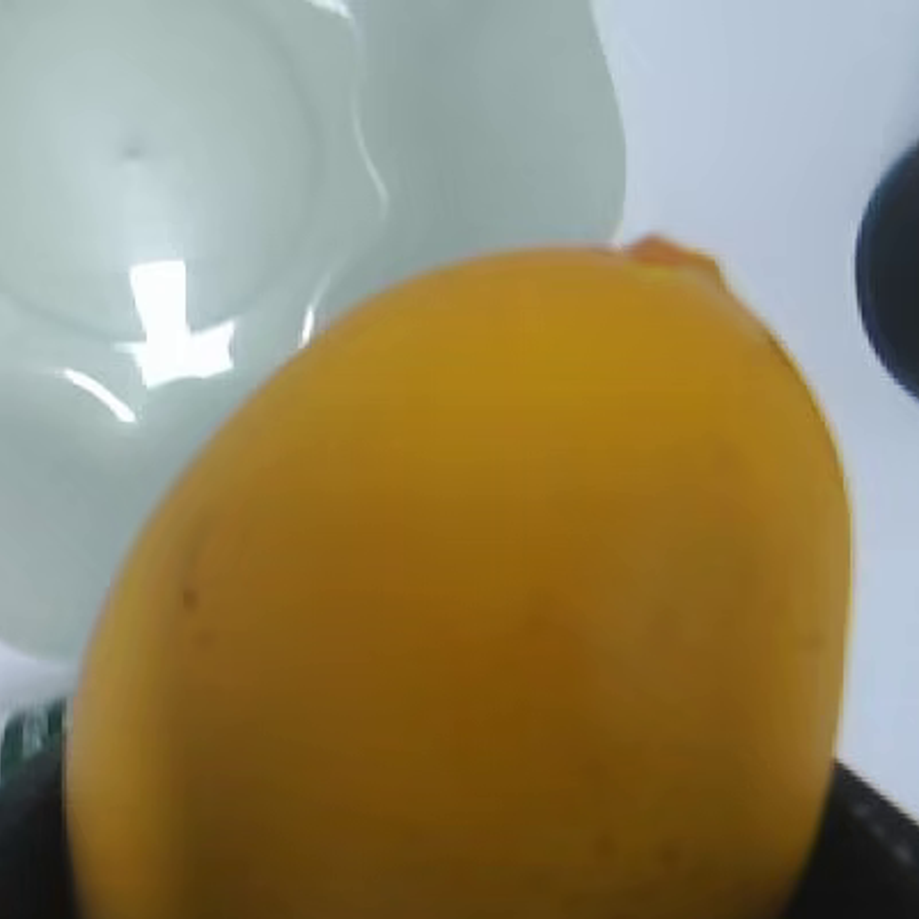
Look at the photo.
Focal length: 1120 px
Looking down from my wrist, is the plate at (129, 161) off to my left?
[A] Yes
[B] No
[A] Yes
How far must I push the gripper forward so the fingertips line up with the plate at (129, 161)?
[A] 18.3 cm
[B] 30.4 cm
[A] 18.3 cm
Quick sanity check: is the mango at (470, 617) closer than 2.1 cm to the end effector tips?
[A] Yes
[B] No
[B] No
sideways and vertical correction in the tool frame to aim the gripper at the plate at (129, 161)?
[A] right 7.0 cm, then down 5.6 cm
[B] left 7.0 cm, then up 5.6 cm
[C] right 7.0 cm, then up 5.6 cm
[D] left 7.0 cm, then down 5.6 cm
[B] left 7.0 cm, then up 5.6 cm
